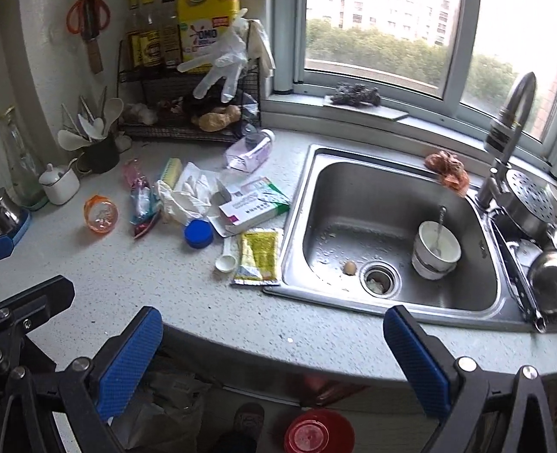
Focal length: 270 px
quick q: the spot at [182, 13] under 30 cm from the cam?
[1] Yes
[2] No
2
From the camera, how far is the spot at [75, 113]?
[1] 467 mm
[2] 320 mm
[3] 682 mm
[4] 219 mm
1
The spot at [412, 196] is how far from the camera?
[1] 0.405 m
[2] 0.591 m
2
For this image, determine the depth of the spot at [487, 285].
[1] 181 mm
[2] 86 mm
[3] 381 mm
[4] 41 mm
3
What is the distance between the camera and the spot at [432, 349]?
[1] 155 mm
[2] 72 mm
2
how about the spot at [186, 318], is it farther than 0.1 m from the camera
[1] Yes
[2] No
1
